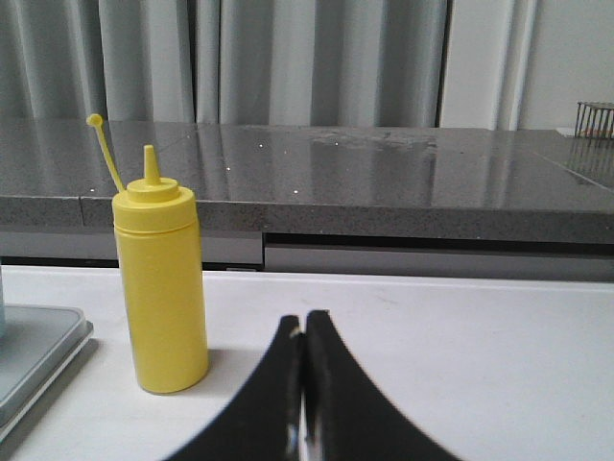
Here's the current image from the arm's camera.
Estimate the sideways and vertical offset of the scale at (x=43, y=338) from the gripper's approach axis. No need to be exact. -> 0.22 m left, 0.16 m down
